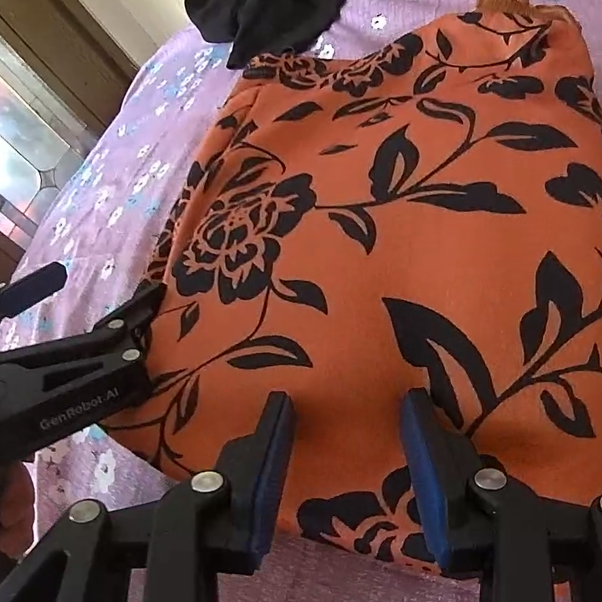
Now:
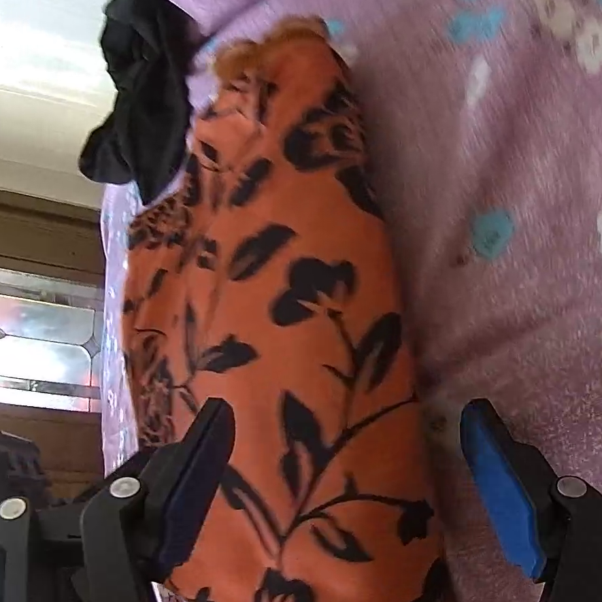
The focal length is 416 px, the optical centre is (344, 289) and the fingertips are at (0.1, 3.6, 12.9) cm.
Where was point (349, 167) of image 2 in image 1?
out of view
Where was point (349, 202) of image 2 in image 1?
out of view
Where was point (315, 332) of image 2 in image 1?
[591, 220]
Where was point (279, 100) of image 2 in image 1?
[555, 54]
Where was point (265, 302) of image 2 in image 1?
[538, 175]
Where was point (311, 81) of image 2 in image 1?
[582, 62]
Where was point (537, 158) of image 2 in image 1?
out of view
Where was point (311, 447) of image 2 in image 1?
[563, 311]
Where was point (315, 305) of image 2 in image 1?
[593, 201]
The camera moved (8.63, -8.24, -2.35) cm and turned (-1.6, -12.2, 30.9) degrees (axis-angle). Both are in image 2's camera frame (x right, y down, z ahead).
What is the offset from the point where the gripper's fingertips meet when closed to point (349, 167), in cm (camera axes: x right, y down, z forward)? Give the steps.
Same point in image 1: out of view, so can't triangulate
Depth ~ 14.5 cm
Right of the camera = (x - centre x) * depth / focal length = (349 - 344) * 14.5 / 416 = 0.2 cm
Down from the camera = (y - centre y) * depth / focal length = (167 - 289) * 14.5 / 416 = -4.3 cm
Offset = (right, down, depth) - fingertips = (0.2, -4.3, 14.5) - (0.1, 3.6, 12.9) = (0.1, -7.9, 1.6) cm
If I closed now, would that point be between the fingertips? no
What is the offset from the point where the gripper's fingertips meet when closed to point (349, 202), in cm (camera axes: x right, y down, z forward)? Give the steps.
Same point in image 1: out of view, so can't triangulate
Depth ~ 13.9 cm
Right of the camera = (x - centre x) * depth / focal length = (349 - 344) * 13.9 / 416 = 0.2 cm
Down from the camera = (y - centre y) * depth / focal length = (202 - 289) * 13.9 / 416 = -2.9 cm
Offset = (right, down, depth) - fingertips = (0.2, -2.9, 13.9) - (0.1, 3.6, 12.9) = (0.1, -6.5, 1.0) cm
If I closed now, would that point be between the fingertips? no
